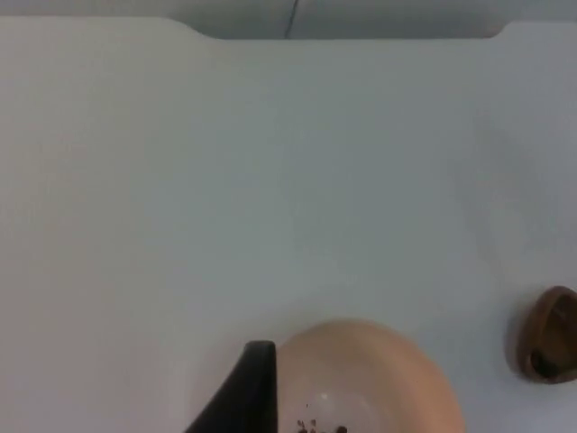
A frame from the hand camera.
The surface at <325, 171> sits 20.5 inches from the camera.
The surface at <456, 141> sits 22.9 inches from the camera.
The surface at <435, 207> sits 21.0 inches from the camera.
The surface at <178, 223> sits 18.1 inches from the camera.
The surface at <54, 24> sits 20.6 inches from the camera.
